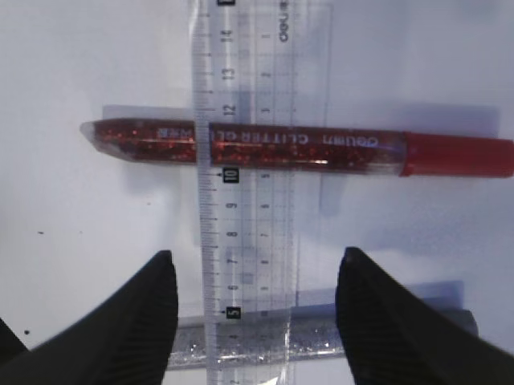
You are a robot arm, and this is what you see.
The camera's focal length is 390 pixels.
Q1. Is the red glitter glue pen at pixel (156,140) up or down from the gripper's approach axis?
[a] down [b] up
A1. [b]

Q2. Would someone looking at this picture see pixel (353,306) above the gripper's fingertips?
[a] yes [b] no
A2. [b]

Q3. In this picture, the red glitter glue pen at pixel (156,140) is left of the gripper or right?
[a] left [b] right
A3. [a]

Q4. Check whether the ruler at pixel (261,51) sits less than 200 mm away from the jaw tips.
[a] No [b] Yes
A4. [b]

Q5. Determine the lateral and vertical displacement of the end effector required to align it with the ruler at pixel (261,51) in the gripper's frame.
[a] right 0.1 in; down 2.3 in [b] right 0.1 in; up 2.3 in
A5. [b]

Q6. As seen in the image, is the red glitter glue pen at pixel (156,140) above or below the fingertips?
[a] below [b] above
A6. [b]

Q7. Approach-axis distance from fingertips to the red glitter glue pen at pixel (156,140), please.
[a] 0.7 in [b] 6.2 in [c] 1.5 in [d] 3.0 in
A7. [a]

